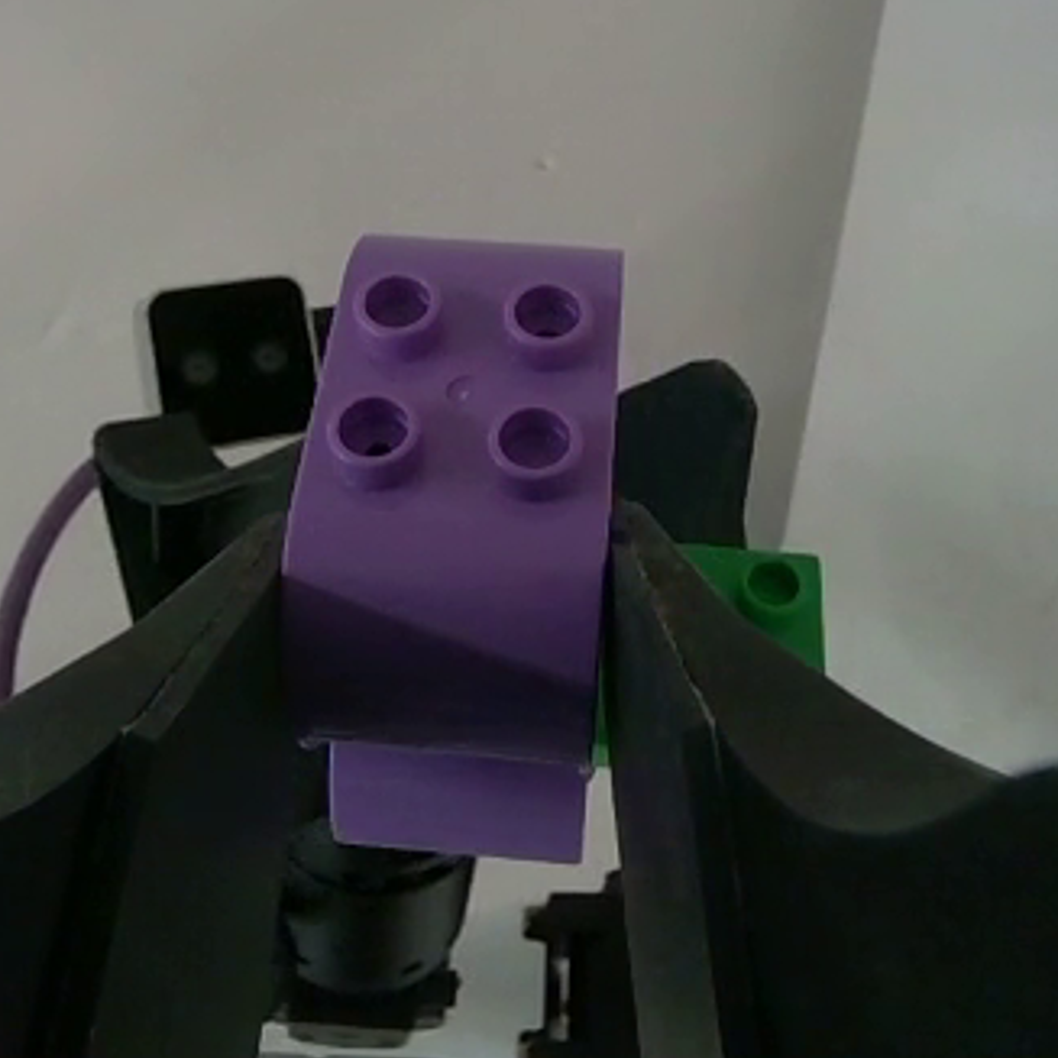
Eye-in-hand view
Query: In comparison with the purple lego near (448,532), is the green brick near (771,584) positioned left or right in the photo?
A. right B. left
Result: A
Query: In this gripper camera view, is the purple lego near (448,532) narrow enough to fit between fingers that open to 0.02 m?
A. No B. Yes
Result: A
